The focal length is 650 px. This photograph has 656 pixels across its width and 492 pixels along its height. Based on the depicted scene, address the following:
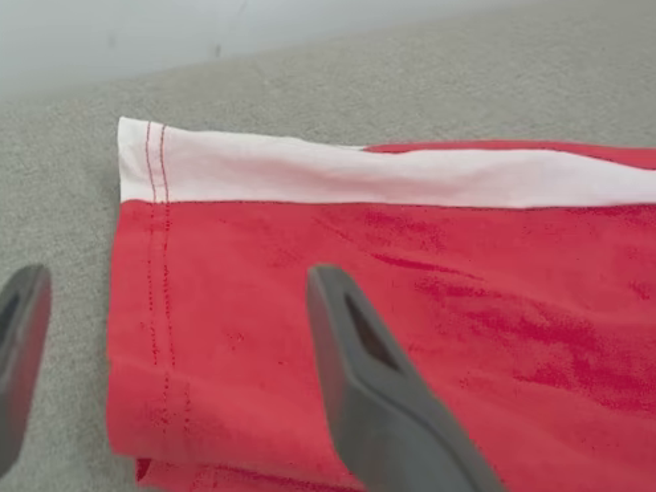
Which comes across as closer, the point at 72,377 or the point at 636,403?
the point at 72,377

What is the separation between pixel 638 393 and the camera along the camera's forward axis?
0.683ft

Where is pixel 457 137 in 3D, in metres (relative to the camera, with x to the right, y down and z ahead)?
(0.053, -0.047, 0.293)

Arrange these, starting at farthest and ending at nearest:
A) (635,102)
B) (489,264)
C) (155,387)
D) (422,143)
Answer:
(635,102) > (422,143) > (489,264) > (155,387)

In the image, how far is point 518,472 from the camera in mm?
168

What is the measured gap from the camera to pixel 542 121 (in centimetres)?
31.7

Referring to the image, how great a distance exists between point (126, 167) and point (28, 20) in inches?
9.13

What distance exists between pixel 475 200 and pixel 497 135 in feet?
0.197

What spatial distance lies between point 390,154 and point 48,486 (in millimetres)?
166

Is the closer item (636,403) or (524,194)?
(636,403)

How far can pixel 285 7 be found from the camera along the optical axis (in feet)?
1.689

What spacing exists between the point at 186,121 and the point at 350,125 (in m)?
0.070

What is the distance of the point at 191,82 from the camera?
0.943 ft

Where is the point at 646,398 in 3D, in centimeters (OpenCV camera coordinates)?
(8.7, 4.3, 20.8)

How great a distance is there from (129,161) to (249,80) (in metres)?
0.092

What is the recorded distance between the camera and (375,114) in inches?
11.55

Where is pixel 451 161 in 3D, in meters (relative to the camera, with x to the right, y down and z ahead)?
(0.043, -0.031, 0.250)

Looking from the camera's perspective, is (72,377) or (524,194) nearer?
(72,377)

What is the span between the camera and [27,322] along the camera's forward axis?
86 mm

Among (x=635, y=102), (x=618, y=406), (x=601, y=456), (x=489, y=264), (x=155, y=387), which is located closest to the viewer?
(x=155, y=387)

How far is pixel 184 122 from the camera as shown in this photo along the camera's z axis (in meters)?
0.261

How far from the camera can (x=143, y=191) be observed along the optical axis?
222 mm

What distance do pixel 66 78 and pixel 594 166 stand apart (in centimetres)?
33.9
